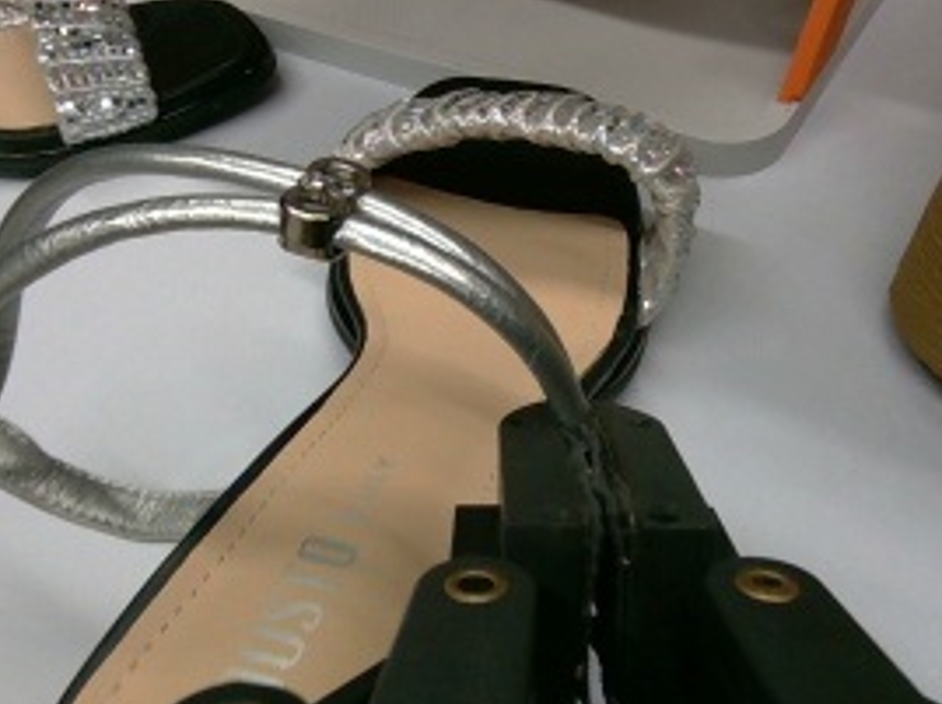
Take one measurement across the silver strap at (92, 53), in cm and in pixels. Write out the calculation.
Physical size ~ 3.1 cm
Edges: (42, 70), (139, 38)
Apparent size = sqrt((139 - 42)**2 + (70 - 38)**2) = 102 px
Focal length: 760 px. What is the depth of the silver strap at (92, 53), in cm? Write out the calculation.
Depth = focal length * physical size / apparent size = 760 * 3.1 / 102 = 23.1 cm
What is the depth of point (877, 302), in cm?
20.0
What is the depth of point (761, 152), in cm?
23.0
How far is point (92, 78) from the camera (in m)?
0.24
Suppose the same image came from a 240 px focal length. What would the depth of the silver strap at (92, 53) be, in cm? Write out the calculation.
Depth = focal length * physical size / apparent size = 240 * 3.1 / 102 = 7.3 cm
